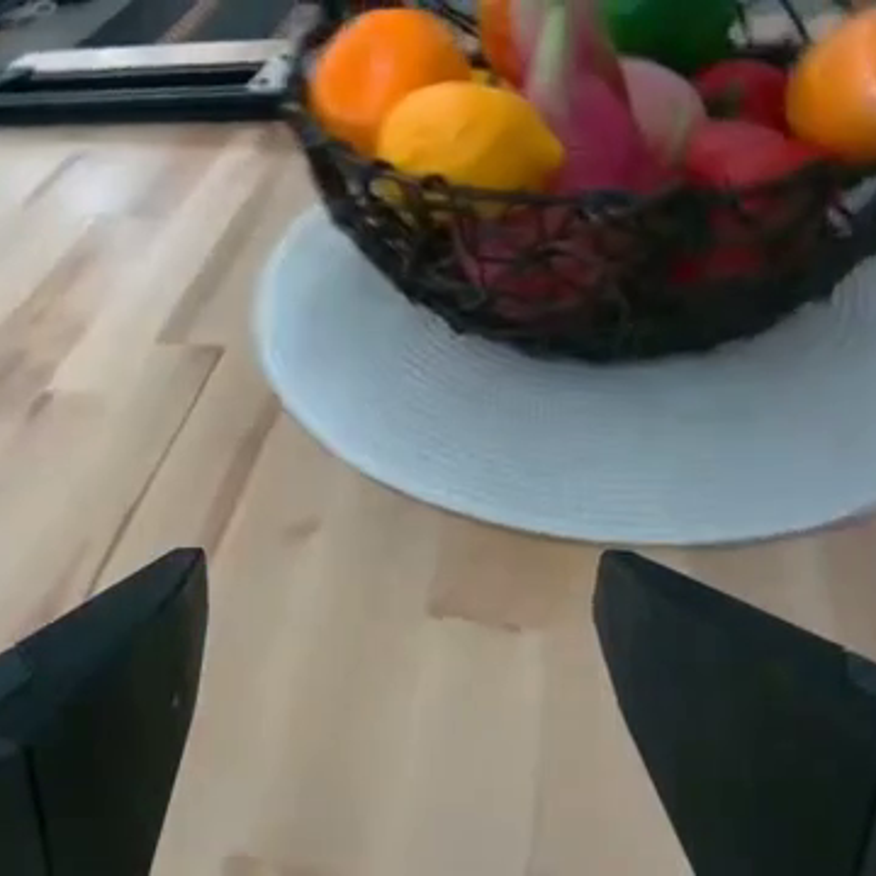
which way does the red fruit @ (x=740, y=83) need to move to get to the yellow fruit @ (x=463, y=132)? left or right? Left
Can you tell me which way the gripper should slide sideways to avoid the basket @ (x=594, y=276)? Left
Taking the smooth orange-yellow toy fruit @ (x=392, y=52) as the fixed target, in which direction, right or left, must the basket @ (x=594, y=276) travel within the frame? Left
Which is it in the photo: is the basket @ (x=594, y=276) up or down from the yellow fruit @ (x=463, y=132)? Down
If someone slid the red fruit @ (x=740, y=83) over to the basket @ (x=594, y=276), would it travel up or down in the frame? Down
